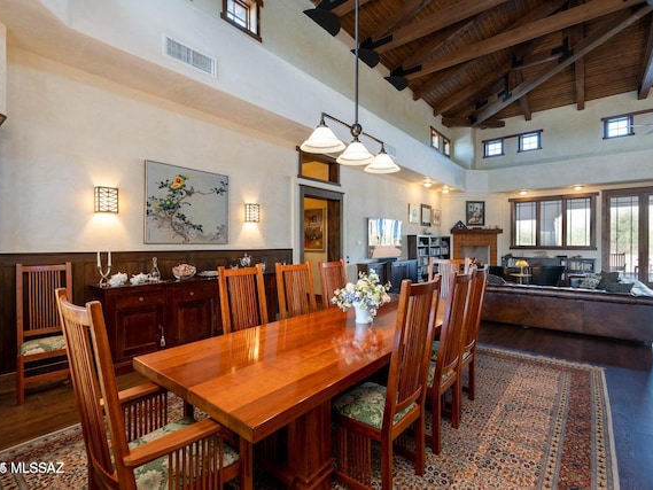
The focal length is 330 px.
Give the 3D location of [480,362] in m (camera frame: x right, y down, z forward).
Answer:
(1.68, 1.28, 3.54)

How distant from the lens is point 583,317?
4.38 meters

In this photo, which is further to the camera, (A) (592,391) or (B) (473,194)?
(B) (473,194)

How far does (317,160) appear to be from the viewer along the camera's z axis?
6316 millimetres

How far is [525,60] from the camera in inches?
324

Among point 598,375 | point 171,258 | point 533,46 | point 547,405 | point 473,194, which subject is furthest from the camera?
point 473,194

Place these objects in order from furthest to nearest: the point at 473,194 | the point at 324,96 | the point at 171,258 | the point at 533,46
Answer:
1. the point at 473,194
2. the point at 533,46
3. the point at 324,96
4. the point at 171,258

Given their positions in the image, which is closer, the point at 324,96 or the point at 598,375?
the point at 598,375

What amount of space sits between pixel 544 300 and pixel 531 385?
2.13 m

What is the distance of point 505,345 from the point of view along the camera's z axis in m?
4.08

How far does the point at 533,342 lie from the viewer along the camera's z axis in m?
4.23

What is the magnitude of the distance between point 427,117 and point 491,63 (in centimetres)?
200

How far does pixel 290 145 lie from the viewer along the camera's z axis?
5.39m

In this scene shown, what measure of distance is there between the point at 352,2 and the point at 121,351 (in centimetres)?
574

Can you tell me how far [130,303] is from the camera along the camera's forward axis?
128 inches

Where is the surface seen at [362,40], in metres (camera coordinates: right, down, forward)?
(0.67, -3.84, 6.14)

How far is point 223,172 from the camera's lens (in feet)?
14.7

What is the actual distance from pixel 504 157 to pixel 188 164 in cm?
992

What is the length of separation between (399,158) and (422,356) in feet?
18.9

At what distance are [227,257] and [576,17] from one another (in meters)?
6.93

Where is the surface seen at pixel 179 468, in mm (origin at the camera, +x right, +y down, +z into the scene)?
(-535, 816, 1203)

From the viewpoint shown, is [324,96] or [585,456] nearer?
[585,456]

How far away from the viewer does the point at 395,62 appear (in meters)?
7.23
